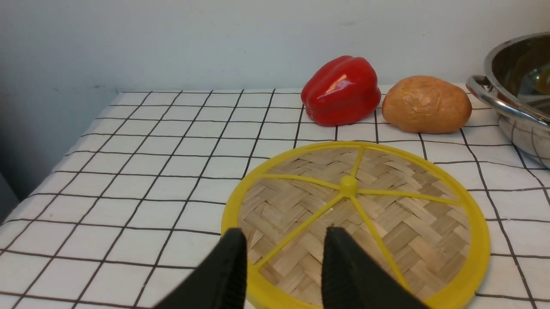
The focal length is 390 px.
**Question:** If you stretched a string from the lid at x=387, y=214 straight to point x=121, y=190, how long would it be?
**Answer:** About 26.4 cm, straight-line.

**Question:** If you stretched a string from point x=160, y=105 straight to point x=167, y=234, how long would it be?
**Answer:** About 25.7 cm, straight-line.

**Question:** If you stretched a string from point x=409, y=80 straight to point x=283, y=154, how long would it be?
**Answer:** About 17.3 cm, straight-line.

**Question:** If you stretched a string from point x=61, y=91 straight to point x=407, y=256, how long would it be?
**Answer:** About 55.7 cm, straight-line.

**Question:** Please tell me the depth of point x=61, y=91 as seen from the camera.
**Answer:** I'd say 60.2 cm.

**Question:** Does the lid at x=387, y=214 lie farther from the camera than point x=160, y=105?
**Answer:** no

